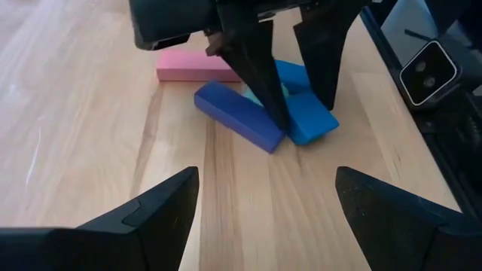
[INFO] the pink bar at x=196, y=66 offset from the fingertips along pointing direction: 5.1 inches.
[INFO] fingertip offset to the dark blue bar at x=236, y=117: Left 0.6 inches, then up 0.2 inches, then forward 3.4 inches.
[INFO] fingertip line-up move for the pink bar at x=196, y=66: Left 2.0 inches, then up 1.6 inches.
